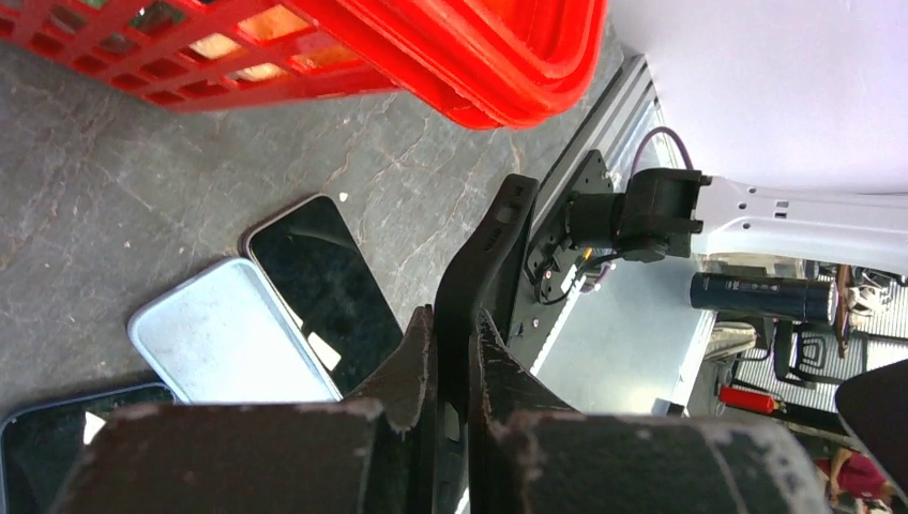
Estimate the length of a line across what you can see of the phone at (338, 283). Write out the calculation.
Real size ≈ 6.5 cm
Edge pixels: (292, 316), (366, 264)
Size in the image = sqrt((366 - 292)^2 + (316 - 264)^2) = 90 px
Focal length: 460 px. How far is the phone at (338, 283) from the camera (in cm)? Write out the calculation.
Depth = focal length * real size / size in the image = 460 * 6.5 / 90 = 33.2 cm
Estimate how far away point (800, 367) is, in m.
3.389
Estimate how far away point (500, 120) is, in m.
0.104
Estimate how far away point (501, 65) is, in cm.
9.0
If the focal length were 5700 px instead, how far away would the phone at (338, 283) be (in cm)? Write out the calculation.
Depth = focal length * real size / size in the image = 5700 * 6.5 / 90 = 411.7 cm
